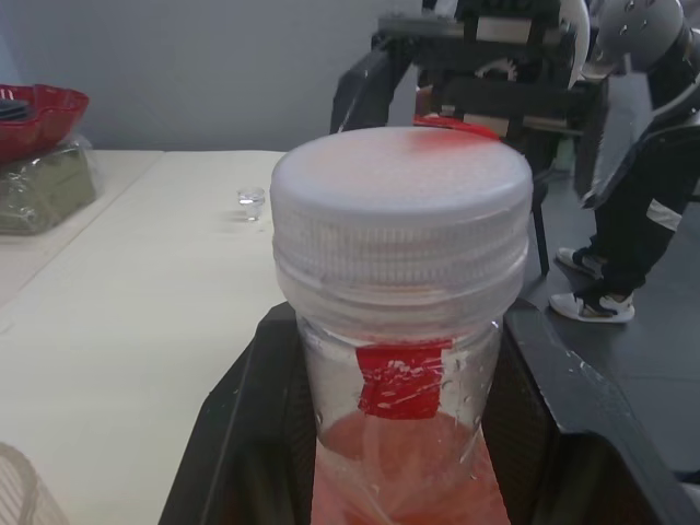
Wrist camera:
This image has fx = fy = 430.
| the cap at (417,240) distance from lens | 5.1 cm. |
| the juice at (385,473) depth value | 7.5 cm. |
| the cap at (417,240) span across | 3.4 cm. |
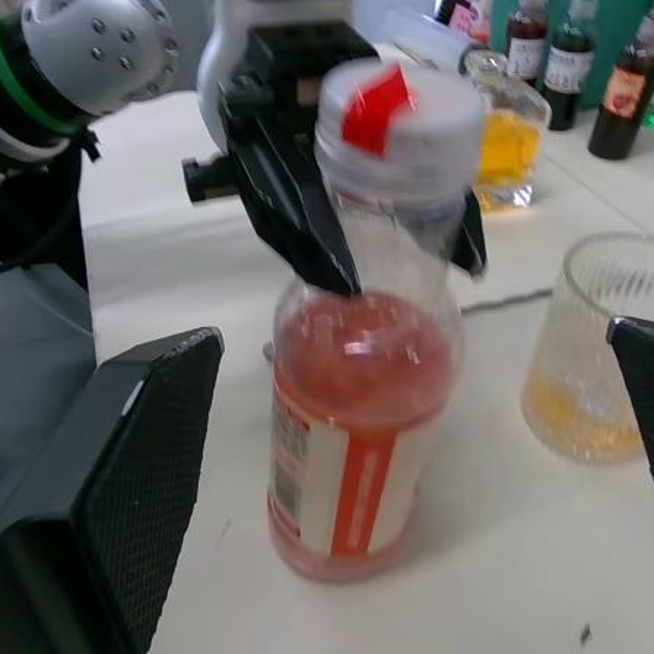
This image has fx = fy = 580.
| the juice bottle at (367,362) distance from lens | 15.9 cm. |
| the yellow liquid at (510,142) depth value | 41.5 cm. |
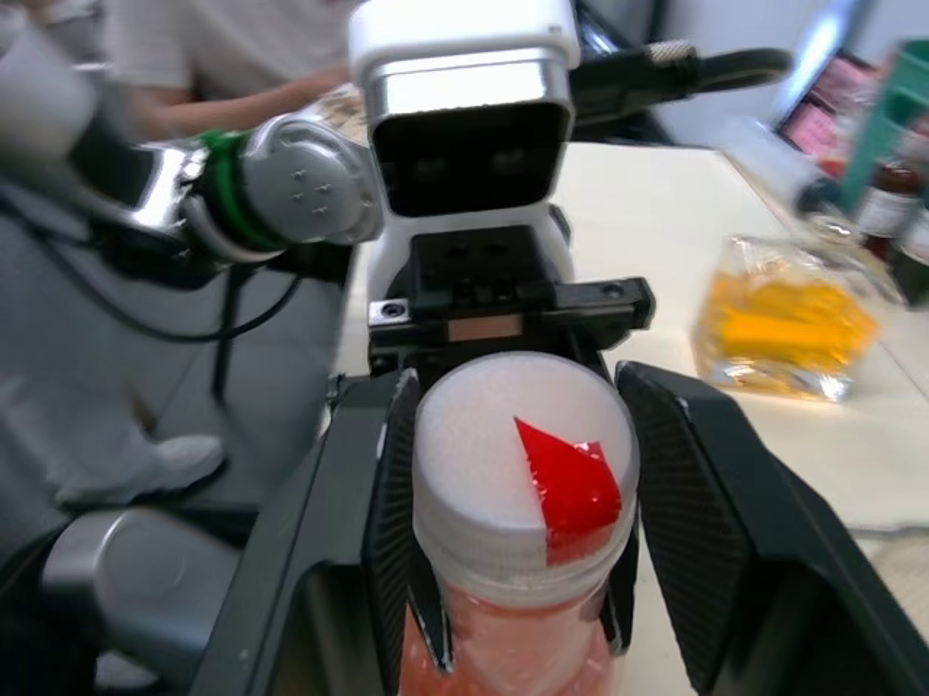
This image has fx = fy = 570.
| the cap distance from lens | 8.2 cm. |
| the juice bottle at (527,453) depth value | 8.7 cm. |
